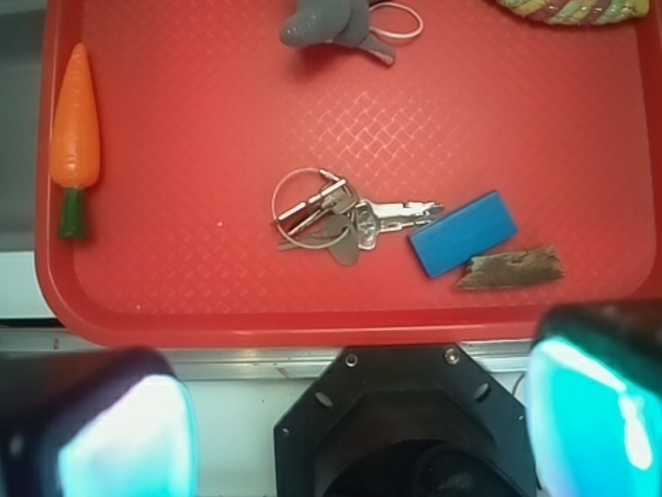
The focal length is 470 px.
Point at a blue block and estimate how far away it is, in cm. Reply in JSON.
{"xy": [461, 231], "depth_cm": 28.7}
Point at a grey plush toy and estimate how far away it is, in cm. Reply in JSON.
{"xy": [327, 4], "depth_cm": 26.3}
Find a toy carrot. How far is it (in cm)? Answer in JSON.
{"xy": [75, 132], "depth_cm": 28.6}
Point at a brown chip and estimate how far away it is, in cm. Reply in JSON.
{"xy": [508, 269], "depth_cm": 28.6}
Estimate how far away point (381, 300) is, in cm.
29.5
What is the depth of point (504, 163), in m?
0.30
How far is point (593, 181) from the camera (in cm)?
30.5
